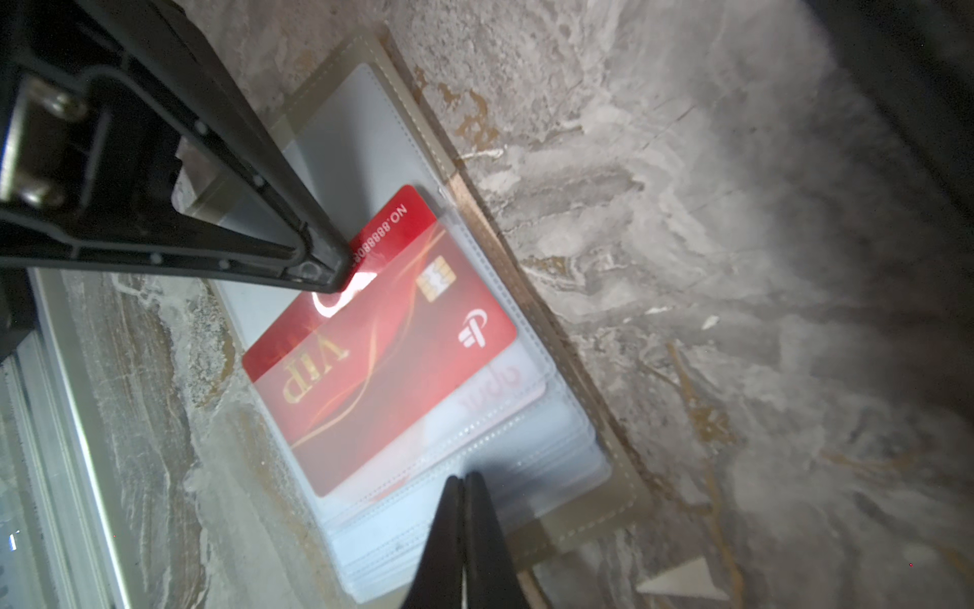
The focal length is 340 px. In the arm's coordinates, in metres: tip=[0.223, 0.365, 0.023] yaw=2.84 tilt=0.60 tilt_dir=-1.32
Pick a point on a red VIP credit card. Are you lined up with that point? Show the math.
Red VIP credit card: at (383, 353)
Going straight down, the gripper lands at: (473, 474)
Gap right in the picture ≈ -0.025 m
Gap up in the picture ≈ 0.035 m
Picture right, in the arm's axes = (cos(yaw), sin(yaw)) = (cos(2.84), sin(2.84)) = (-0.955, 0.297)
Picture up, in the arm's axes = (-sin(yaw), cos(yaw)) = (-0.297, -0.955)
Move = gap right · picture right + gap up · picture up = -0.025 · (-0.955, 0.297) + 0.035 · (-0.297, -0.955) = (0.013, -0.041) m
Goal = tip + move = (0.223, 0.365) + (0.013, -0.041) = (0.236, 0.324) m
Distance to move = √(0.013² + (-0.041)²) = 0.043 m
Lined up (within 0.02 m)? 0.043 ≥ 0.02, so no
